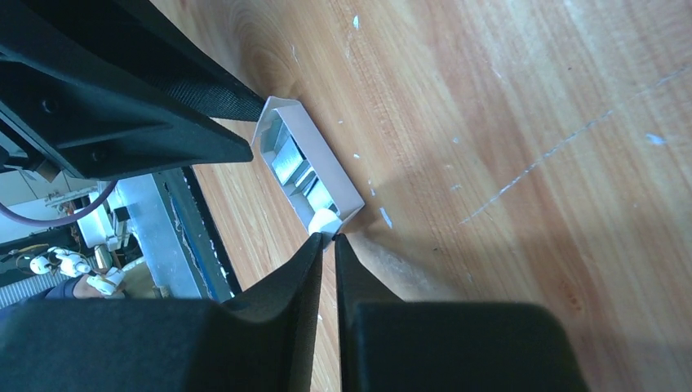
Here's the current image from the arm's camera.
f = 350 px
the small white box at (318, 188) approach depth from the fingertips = 2cm.
